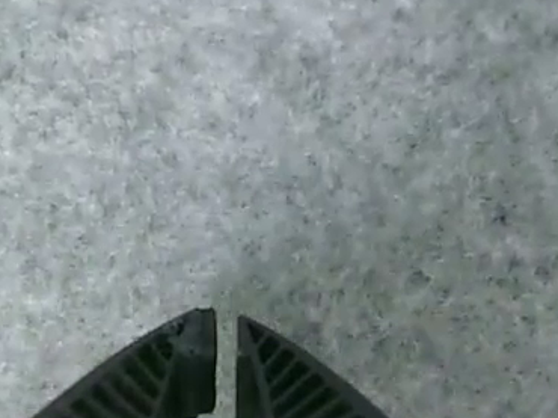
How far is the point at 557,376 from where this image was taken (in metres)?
0.132

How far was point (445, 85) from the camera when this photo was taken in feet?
0.461

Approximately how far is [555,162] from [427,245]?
30 millimetres

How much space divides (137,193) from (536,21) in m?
0.089

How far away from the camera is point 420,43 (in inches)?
5.59

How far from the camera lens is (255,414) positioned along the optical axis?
110 mm

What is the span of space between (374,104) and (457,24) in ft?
0.078

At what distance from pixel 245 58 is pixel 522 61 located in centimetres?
5.7

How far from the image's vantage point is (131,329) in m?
0.140

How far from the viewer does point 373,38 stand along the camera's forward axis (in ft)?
0.469

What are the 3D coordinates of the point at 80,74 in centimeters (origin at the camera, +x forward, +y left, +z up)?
(14.7, 4.3, 2.9)

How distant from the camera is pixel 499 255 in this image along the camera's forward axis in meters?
0.136

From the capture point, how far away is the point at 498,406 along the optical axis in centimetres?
13.2

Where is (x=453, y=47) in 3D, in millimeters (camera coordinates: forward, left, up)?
(141, -36, 33)

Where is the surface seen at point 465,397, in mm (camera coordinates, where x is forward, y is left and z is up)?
(133, -36, -37)

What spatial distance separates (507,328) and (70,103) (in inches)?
4.01

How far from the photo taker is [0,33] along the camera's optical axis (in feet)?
0.491

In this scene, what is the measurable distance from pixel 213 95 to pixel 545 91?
6.8 centimetres
